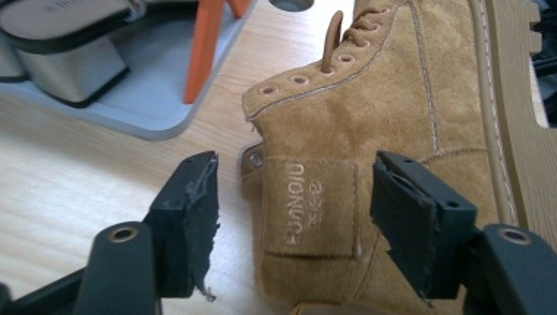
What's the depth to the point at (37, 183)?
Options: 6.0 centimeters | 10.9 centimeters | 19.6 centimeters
19.6 centimeters
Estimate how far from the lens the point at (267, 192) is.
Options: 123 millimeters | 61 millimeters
123 millimeters
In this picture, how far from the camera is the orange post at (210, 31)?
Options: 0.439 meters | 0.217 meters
0.217 meters
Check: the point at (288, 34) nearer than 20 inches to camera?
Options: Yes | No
Yes
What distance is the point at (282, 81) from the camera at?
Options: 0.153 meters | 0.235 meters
0.153 meters
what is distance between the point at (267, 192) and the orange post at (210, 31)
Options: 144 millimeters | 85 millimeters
144 millimeters
